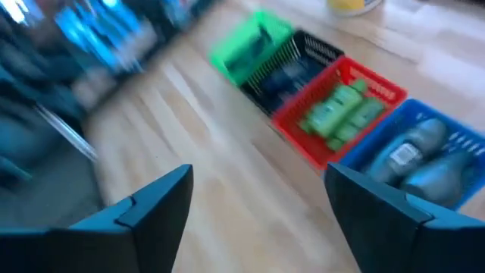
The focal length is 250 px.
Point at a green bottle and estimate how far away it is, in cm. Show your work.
Position in the image: (326, 116)
Edge pixels: (312, 131), (359, 79)
Apparent size = sqrt((359 - 312)^2 + (131 - 79)^2) = 70 px
Real size ≈ 10.4 cm
Distance from the camera = focal length * real size / apparent size = 250 * 10.4 / 70 = 37.1 cm
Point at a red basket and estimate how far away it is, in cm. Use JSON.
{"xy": [345, 70], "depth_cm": 38.0}
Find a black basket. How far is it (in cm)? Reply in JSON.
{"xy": [304, 45], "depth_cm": 45.9}
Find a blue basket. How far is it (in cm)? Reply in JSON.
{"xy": [465, 139], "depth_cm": 27.3}
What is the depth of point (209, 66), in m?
0.578
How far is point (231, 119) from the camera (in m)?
0.486
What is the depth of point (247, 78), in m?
0.453
